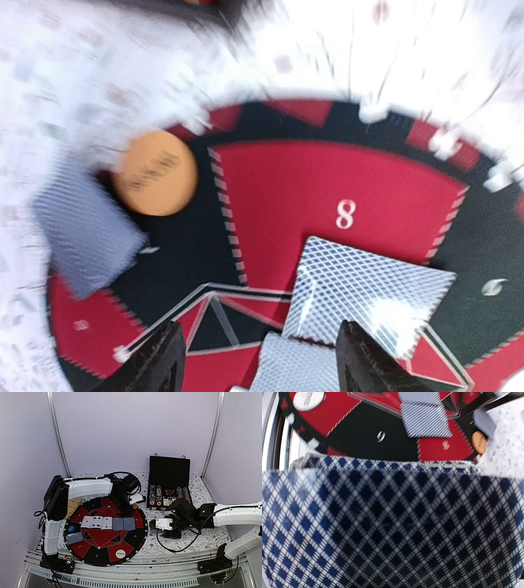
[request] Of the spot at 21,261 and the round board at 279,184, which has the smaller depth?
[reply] the round board at 279,184
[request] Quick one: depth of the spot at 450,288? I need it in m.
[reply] 0.135 metres
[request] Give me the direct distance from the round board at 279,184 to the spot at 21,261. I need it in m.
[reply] 0.256 metres
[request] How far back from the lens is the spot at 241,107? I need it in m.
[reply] 0.140 metres
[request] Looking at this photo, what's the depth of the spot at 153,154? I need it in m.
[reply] 0.150 metres
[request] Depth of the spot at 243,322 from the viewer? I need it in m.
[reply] 0.160 metres
